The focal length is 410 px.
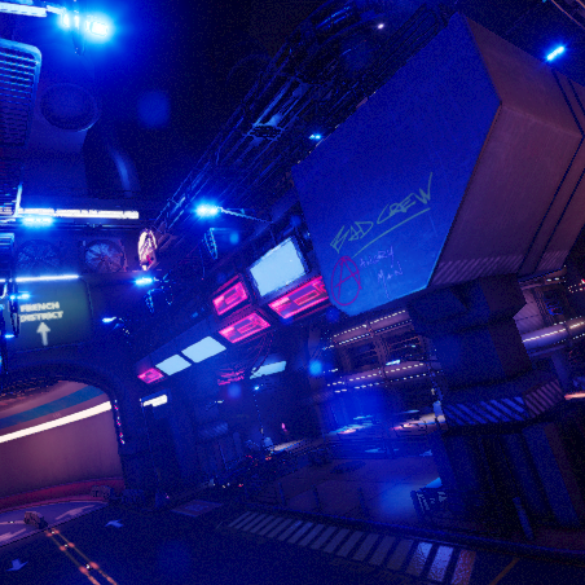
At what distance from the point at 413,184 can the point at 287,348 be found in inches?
1314

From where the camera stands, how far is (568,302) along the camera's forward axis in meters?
35.3

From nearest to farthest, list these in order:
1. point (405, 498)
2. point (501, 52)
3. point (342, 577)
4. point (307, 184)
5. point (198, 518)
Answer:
point (501, 52) → point (342, 577) → point (307, 184) → point (405, 498) → point (198, 518)

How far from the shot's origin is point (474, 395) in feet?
47.4

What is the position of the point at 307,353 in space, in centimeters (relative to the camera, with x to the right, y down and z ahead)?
(142, 631, 4251)

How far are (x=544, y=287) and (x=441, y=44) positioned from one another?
93.7 ft

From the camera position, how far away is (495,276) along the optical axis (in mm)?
14699

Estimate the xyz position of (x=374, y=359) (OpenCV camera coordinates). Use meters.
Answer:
(7.95, 6.56, 41.17)

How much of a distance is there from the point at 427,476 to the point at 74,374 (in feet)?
93.1

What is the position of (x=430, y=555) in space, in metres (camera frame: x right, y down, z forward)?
(4.08, 7.88, 12.62)

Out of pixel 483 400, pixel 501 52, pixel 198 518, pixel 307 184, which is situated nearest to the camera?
pixel 501 52

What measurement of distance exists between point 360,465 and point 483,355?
43.1ft

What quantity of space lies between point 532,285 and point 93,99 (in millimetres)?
38658

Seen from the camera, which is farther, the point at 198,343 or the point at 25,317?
the point at 25,317

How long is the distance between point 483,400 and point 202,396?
25.6 metres

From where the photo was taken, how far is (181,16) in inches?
2388

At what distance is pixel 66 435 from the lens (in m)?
45.4

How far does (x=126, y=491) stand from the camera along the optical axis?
104 ft

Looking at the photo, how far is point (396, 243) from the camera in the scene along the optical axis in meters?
12.7

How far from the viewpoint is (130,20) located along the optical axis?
66.0 metres

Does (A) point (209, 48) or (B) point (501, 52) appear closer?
(B) point (501, 52)

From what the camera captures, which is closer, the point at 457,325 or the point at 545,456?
the point at 545,456

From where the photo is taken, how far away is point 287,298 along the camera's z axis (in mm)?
17860
